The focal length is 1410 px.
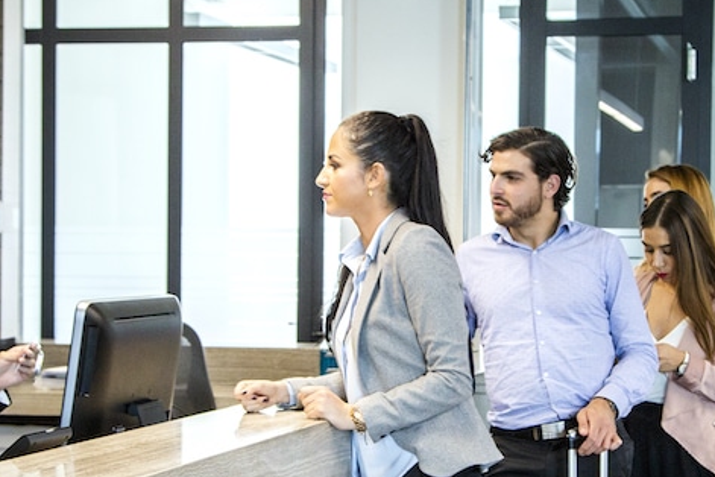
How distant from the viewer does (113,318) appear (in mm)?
2828

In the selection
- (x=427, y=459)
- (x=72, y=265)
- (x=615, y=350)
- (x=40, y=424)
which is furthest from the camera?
(x=72, y=265)

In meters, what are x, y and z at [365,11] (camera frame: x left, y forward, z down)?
(-0.03, 5.82, -0.92)

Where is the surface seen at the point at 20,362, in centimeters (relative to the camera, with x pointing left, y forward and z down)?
(74, 314, 27)

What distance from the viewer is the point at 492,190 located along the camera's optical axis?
3.31m

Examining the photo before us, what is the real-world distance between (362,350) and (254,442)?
15.1 inches

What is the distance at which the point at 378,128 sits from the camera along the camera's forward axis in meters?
2.78

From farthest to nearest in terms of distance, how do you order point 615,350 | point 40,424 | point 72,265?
1. point 72,265
2. point 40,424
3. point 615,350

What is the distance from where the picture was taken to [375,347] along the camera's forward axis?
2684 millimetres

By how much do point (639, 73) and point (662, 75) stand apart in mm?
99

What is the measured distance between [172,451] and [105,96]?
14.9 ft

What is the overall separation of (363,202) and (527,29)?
3.65 metres

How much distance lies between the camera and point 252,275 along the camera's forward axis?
21.1ft

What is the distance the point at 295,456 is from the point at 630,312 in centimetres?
107

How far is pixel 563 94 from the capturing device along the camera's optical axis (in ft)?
20.4

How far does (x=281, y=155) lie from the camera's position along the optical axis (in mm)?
6442

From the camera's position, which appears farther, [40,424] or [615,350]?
[40,424]

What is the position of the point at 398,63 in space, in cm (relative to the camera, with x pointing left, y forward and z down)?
(-17, 576, -71)

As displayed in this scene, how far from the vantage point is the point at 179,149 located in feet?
21.4

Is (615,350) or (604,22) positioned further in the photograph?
(604,22)

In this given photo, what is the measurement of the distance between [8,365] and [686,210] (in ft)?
5.79

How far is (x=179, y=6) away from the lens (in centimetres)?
650

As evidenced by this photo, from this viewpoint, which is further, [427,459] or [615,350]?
[615,350]
